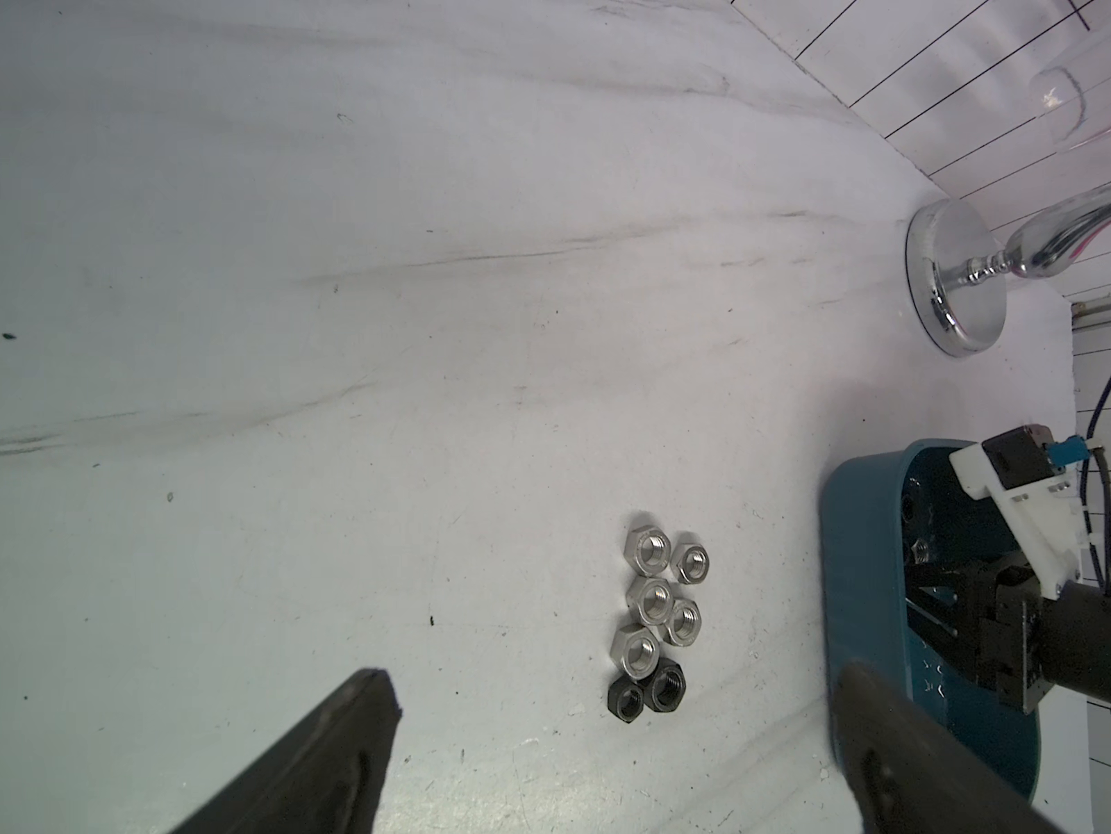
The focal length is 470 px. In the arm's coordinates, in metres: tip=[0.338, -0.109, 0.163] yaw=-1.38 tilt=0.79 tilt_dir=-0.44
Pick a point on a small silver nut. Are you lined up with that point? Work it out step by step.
Small silver nut: pixel (635, 650)
Spot straight below the gripper: (435, 573)
Offset right in the image: about 0.111 m
Offset up in the image: about -0.048 m
Image right, in the arm's axes = (cos(yaw), sin(yaw)) = (cos(-1.38), sin(-1.38)) = (0.190, -0.982)
Image up, in the arm's axes = (-sin(yaw), cos(yaw)) = (0.982, 0.190)
Move = offset right * image right + offset up * image up = 0.111 * (0.190, -0.982) + (-0.048) * (0.982, 0.190) = (-0.026, -0.118) m
Goal = tip + move = (0.338, -0.109) + (-0.026, -0.118) = (0.312, -0.227) m
Length of the move = sqrt((-0.026)^2 + (-0.118)^2) = 0.121 m
Lined up (within 0.02 m)? 0.121 >= 0.02, so no
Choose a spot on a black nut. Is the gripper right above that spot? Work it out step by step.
Black nut: pixel (625, 699)
Spot straight below the gripper: (435, 573)
Offset right in the image: about 0.104 m
Offset up in the image: about -0.071 m
Image right, in the arm's axes = (cos(yaw), sin(yaw)) = (cos(-1.38), sin(-1.38)) = (0.190, -0.982)
Image up, in the arm's axes = (-sin(yaw), cos(yaw)) = (0.982, 0.190)
Move = offset right * image right + offset up * image up = 0.104 * (0.190, -0.982) + (-0.071) * (0.982, 0.190) = (-0.050, -0.116) m
Goal = tip + move = (0.338, -0.109) + (-0.050, -0.116) = (0.288, -0.225) m
Length of the move = sqrt((-0.050)^2 + (-0.116)^2) = 0.126 m
Lined up (within 0.02 m)? 0.126 >= 0.02, so no
